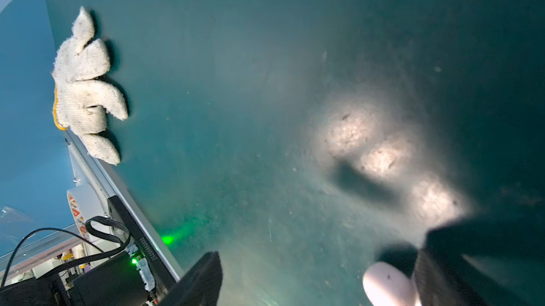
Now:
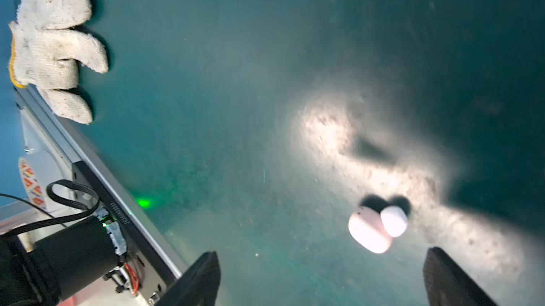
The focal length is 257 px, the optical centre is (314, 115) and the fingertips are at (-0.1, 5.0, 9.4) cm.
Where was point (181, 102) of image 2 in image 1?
[190, 152]
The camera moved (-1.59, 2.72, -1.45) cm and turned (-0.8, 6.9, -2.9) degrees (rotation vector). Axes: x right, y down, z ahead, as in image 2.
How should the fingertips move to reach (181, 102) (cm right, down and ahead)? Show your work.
Match in image 1: (190, 152)
Lens distortion: small, but non-square pixels can throw off triangulation
Depth ≈ 19.3 cm
Right of the camera = (x - centre x) * depth / focal length = (181 - 314) * 19.3 / 257 = -10.0 cm
Down from the camera = (y - centre y) * depth / focal length = (102 - 115) * 19.3 / 257 = -1.0 cm
From the fingertips = (right, down, depth) - fingertips = (-10.0, -1.0, 19.3) - (-0.1, 5.0, 9.4) = (-9.9, -6.0, 9.9) cm
Between the fingers? no
